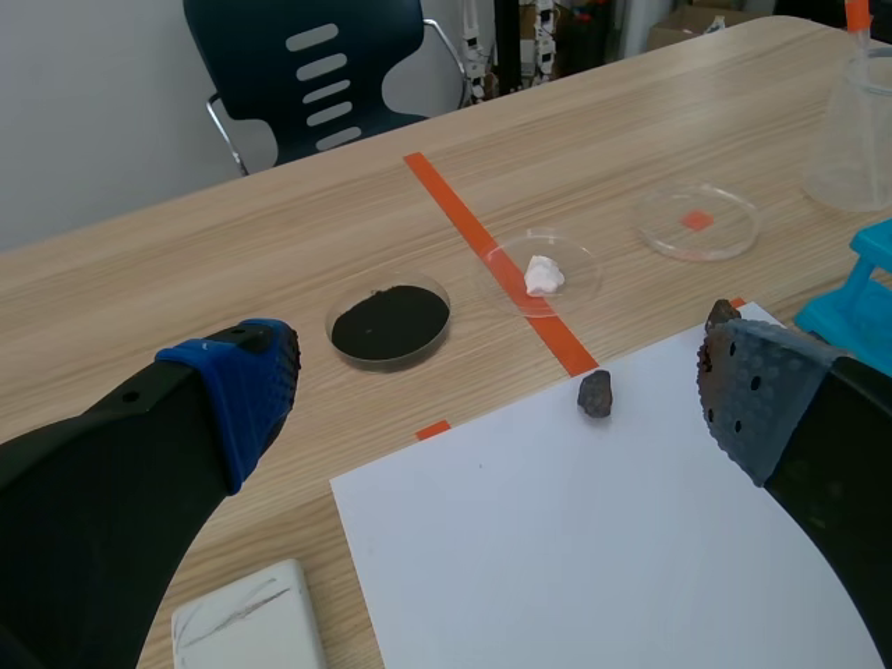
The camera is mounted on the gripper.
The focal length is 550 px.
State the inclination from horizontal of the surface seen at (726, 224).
1 degree.

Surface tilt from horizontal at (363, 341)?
3 degrees.

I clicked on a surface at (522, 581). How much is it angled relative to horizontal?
1 degree.

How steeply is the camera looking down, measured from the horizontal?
46 degrees.

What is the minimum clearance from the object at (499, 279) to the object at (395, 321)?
2.6 cm.

